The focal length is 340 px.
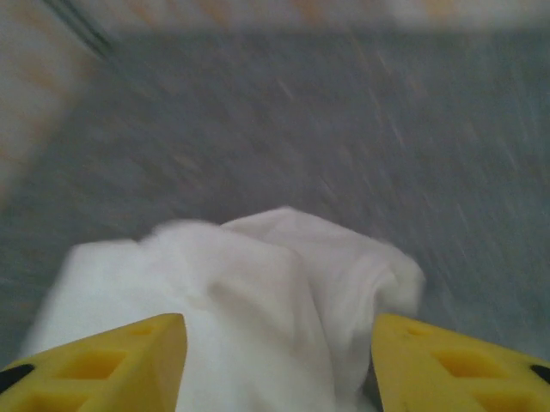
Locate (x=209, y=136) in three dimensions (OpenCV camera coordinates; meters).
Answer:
(-0.080, -0.076, 0.386)

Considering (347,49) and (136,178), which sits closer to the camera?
(347,49)

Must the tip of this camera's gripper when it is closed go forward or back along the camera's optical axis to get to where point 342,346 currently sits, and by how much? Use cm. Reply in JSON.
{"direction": "forward", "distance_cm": 13.4}

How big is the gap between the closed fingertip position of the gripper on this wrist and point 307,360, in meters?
0.134

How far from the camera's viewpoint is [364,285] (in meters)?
0.242

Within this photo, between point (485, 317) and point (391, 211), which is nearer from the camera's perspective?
point (485, 317)

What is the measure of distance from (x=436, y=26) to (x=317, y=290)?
295 mm

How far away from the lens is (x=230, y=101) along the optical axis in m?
0.398

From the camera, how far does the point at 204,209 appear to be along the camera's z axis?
0.345m

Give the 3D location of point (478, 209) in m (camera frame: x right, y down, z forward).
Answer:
(0.153, 0.005, 0.255)

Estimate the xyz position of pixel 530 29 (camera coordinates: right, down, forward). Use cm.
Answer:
(22.9, -15.8, 30.3)

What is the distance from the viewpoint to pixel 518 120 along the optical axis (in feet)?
0.895

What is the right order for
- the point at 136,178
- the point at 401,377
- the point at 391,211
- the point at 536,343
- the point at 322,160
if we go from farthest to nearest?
the point at 136,178 → the point at 322,160 → the point at 391,211 → the point at 536,343 → the point at 401,377

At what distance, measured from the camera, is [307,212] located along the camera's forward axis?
303 millimetres

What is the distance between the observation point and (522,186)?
0.251 m

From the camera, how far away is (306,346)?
21.4cm

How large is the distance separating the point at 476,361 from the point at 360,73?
0.329 meters

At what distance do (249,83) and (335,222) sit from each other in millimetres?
210

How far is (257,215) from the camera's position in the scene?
31.4 cm

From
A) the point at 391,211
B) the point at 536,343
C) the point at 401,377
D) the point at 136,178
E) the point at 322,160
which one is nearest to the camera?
the point at 401,377

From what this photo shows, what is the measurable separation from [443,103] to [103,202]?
384mm

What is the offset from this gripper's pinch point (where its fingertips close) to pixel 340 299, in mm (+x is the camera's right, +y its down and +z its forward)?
(44, 34, 148)

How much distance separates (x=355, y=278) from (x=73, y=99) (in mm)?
517

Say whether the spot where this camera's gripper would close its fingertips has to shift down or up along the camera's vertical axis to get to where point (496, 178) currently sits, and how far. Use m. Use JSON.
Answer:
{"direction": "up", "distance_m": 0.054}

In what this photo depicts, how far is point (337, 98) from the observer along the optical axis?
345mm

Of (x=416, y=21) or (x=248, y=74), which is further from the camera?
(x=248, y=74)

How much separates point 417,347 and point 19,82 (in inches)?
26.87
